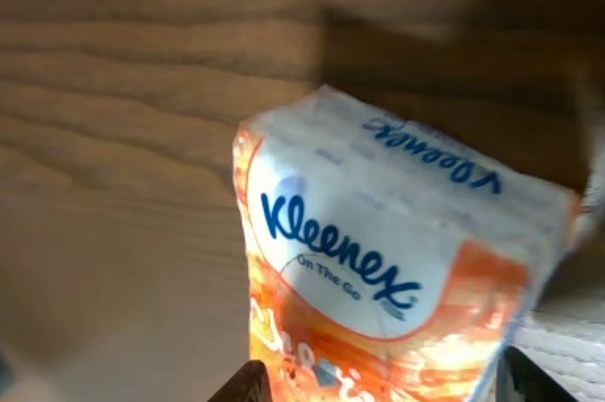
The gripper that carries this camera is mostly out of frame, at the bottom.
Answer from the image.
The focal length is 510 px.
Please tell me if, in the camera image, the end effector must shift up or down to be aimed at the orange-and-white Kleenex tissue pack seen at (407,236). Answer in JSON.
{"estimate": "up"}
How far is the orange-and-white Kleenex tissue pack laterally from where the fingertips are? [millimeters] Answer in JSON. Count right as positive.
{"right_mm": 6}
